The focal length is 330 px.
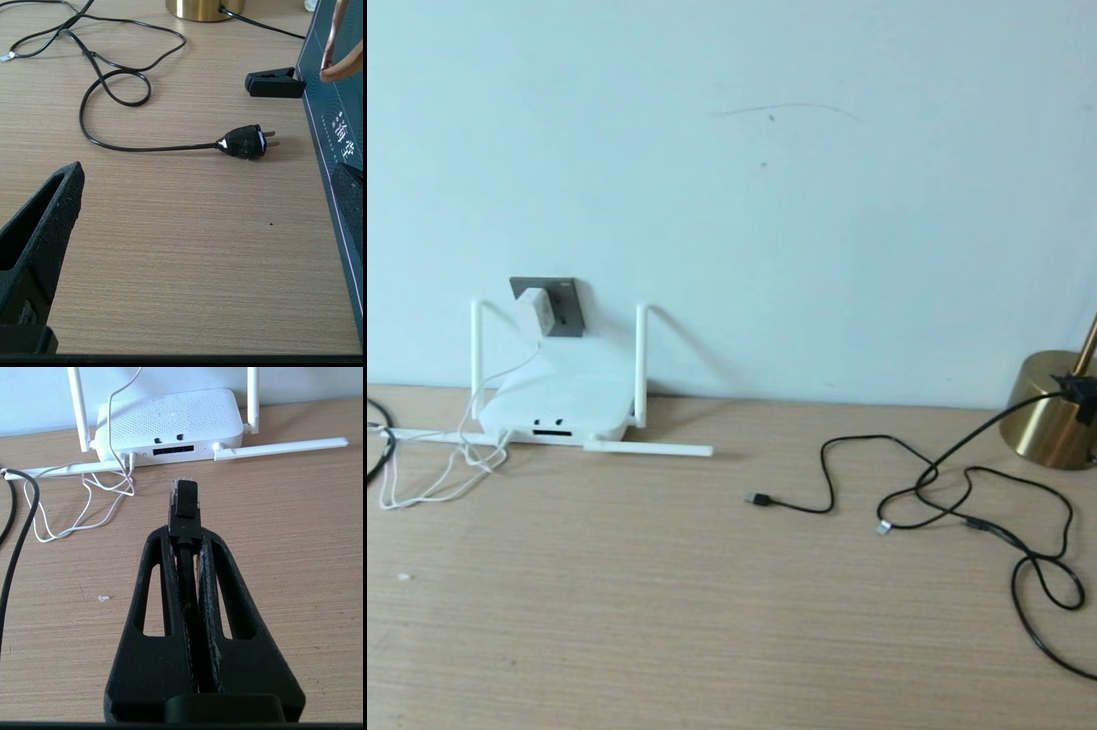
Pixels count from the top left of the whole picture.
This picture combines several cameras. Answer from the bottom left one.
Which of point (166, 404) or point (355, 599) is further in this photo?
point (166, 404)

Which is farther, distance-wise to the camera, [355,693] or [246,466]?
[246,466]

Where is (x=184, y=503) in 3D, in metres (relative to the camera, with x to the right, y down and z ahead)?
(0.001, -0.017, 0.124)

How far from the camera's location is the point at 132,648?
0.077 m

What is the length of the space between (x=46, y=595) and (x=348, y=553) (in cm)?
31.3

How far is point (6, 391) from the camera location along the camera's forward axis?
0.449 m

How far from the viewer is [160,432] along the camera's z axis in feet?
1.419

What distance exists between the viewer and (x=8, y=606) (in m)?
0.327

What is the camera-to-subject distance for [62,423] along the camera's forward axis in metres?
0.496

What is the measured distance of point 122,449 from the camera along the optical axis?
42.1 cm

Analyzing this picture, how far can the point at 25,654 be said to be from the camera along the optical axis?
29.7cm

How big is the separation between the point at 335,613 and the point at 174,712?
289 mm

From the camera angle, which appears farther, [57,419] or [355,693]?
[57,419]

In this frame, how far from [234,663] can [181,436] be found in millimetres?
388

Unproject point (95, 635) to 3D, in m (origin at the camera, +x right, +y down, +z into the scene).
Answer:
(-0.082, 0.083, 0.306)

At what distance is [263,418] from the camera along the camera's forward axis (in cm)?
49.4

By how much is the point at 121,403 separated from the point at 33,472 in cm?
16.1
